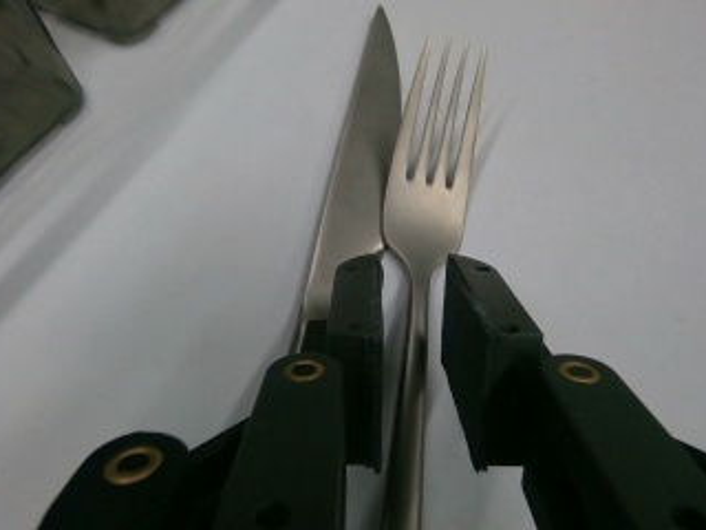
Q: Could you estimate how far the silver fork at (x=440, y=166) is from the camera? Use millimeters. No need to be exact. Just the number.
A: 143
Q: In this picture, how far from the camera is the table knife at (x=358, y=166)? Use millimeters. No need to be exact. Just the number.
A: 144
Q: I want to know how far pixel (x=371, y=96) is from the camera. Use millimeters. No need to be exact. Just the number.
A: 157
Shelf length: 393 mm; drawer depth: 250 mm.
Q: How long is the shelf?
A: The shelf is 393 mm long.
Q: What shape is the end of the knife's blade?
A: The knife's blade tapers to a point.
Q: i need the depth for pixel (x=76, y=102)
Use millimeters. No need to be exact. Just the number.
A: 155
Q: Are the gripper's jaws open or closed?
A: The gripper's jaws are open.
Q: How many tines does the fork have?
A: The fork has four tines.
